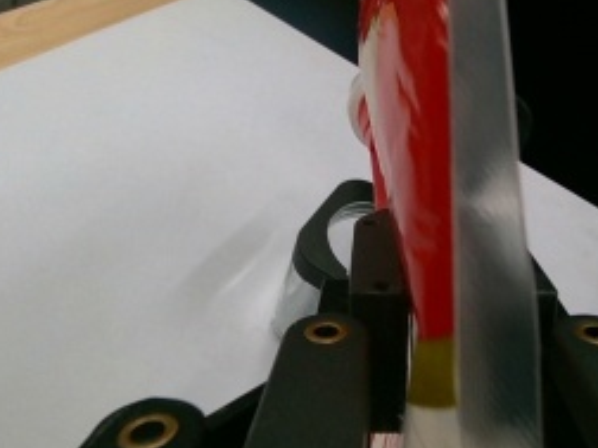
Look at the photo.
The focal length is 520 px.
What's the distance to point (x=136, y=1) from the camera position (cm)? -> 50.6
If I'm looking through this camera, how far away is point (x=596, y=190) (cm)? -> 123.4
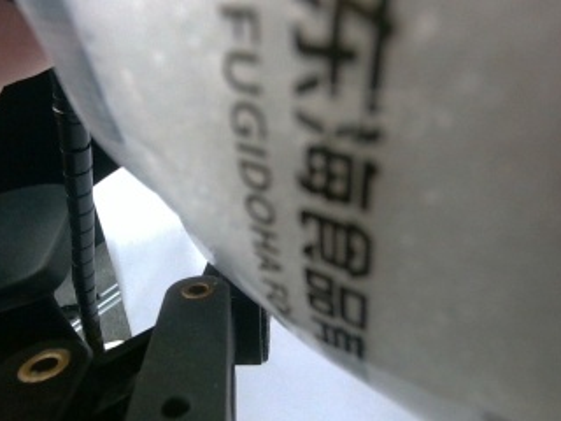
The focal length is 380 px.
What's the distance to point (x=123, y=274) from the camera position (cm)? -> 30.4
If I'm looking through this camera, how far away is point (x=179, y=234) (cm)? -> 30.5
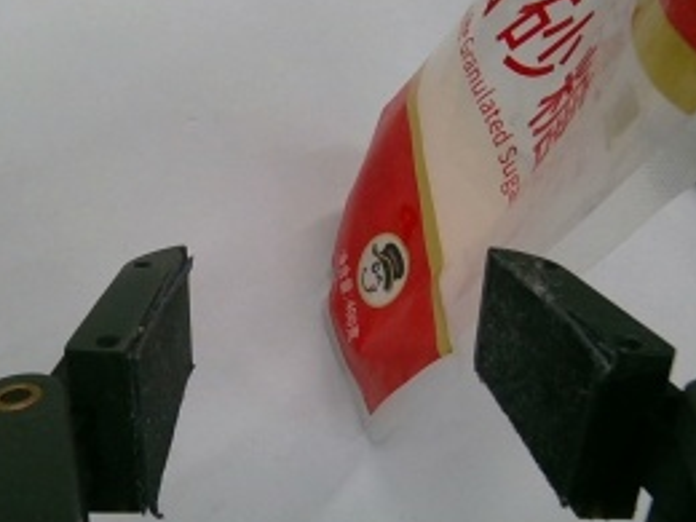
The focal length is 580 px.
What's the distance to point (x=365, y=483) from the camera position (cm)? -> 17.6
If I'm looking through this camera, how far away is point (x=469, y=301) (cm)? -> 12.9
